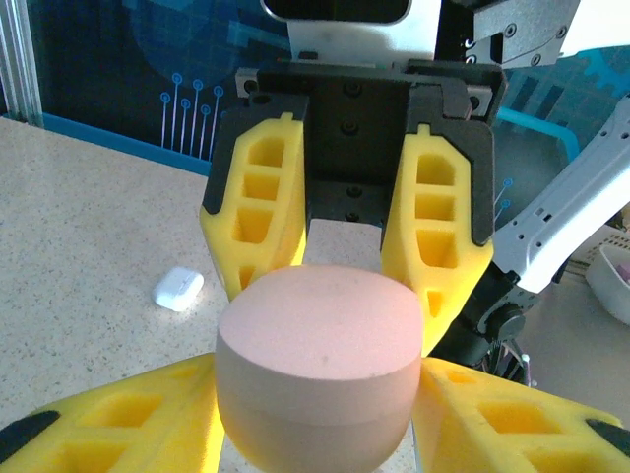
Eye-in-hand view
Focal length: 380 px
<question>how far apart the white case seen at <178, 288> and pixel <600, 404>
Answer in a sentence.</question>
<answer>It's about 55.4 cm.</answer>
<question>With pixel <174, 383> as zero, what's the depth of pixel <535, 286>? Answer in a sentence.</question>
<answer>Pixel <535, 286> sits 31.1 cm further back.</answer>
<question>For pixel <609, 232> and the white case seen at <178, 288>, how much farther from the camera is the first? Tell me briefly.</question>
<answer>27.9 cm, approximately.</answer>
<question>Say which is nearer to the lens: pixel <530, 236> or pixel <345, 417>. Tell me briefly.</question>
<answer>pixel <345, 417></answer>
